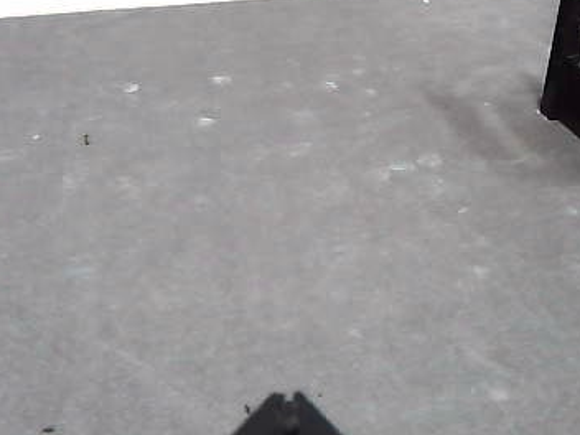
If you measured from the camera, how much farther would the point at (406, 51) be than the point at (58, 419) in millimeters?
Answer: 323 mm
Now determine: the point at (350, 33) or the point at (7, 154), which is farther from the camera?
Answer: the point at (350, 33)
Could you tell me how far apart the point at (350, 33) and the point at (178, 360) really are in millimeters?
Answer: 412 mm
How far does the camera sit from the point at (336, 191) in millimeters?
Answer: 411 mm
how far the point at (406, 51) from the point at (7, 154)
Use millimeters.
Answer: 309 mm
Estimate how far from the lens the point at (178, 360) is. Use millimeters.
Answer: 298 mm
Need depth of the point at (40, 379) from the camera. Use millimeters.
Answer: 291 mm
